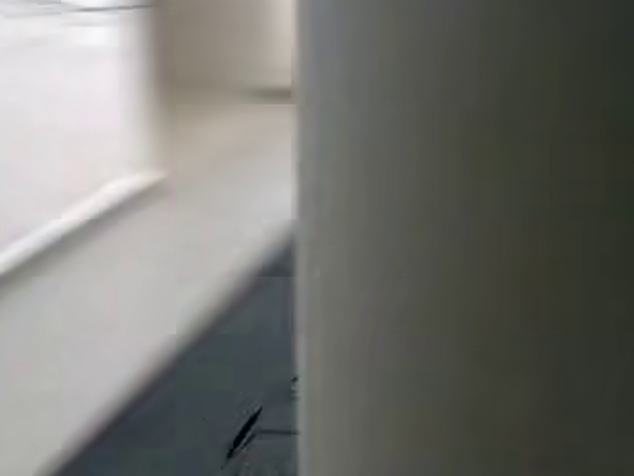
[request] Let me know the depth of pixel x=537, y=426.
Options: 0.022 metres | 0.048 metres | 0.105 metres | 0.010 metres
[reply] 0.048 metres
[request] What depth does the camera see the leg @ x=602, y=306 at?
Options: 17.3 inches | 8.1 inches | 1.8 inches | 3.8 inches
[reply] 1.8 inches
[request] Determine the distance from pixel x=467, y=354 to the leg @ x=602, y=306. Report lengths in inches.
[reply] 0.4 inches.
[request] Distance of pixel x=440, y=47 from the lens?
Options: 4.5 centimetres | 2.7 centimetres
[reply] 4.5 centimetres
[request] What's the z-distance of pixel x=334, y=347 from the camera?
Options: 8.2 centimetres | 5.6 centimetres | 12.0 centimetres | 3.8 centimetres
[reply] 5.6 centimetres
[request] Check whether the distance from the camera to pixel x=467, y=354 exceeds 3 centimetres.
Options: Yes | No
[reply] Yes
